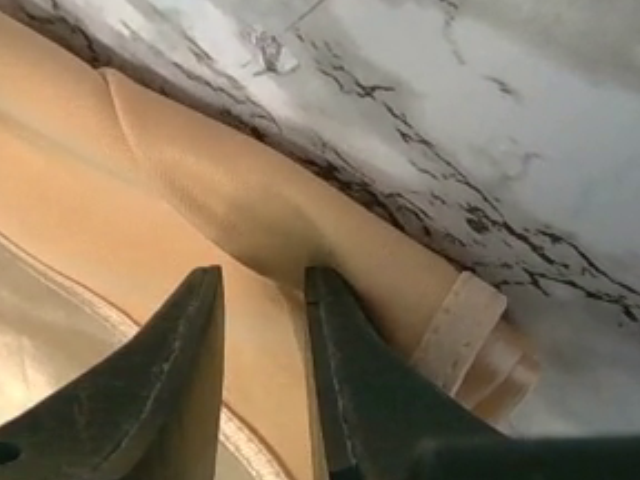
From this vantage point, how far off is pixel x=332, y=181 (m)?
0.143 m or so.
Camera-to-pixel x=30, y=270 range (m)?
Roughly 0.226 m from the viewpoint.
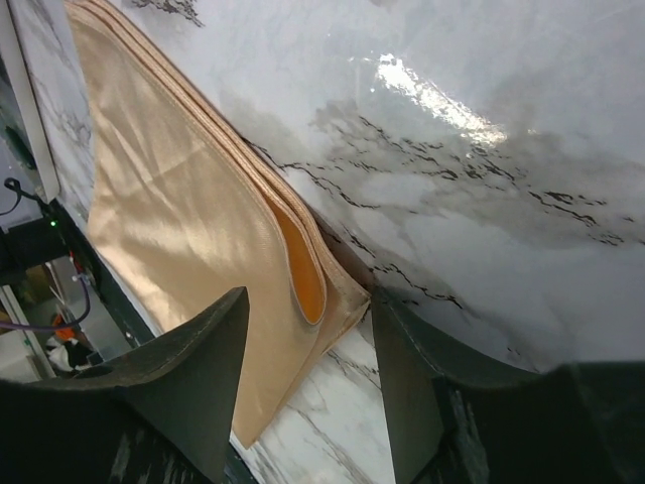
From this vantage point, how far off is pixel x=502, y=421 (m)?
0.049 m or so.
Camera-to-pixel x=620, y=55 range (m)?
Roughly 0.076 m from the viewpoint.
